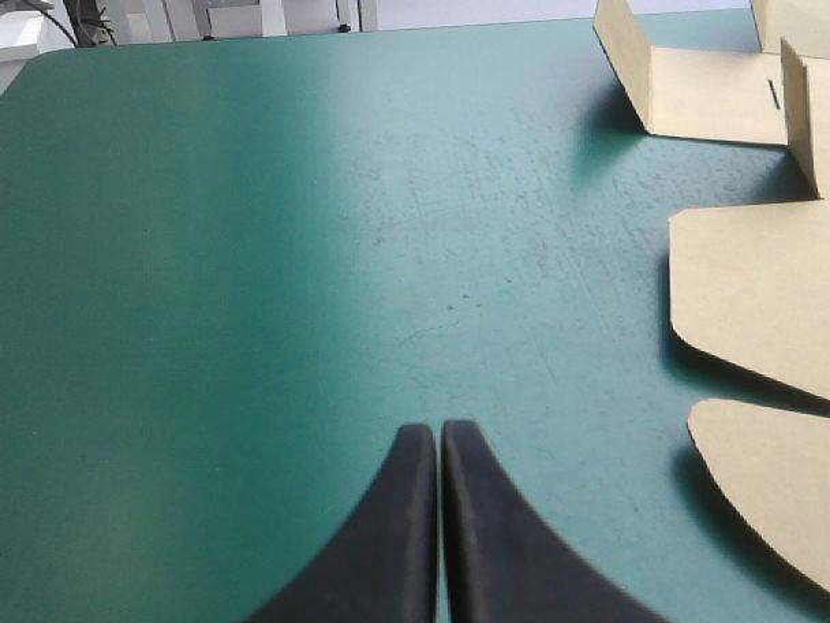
To line the gripper up with the box located at (x=778, y=314), it needs to move 20 cm right.
The box located at (x=778, y=314) lies ahead of the gripper tips, along the gripper axis, by 26 cm.
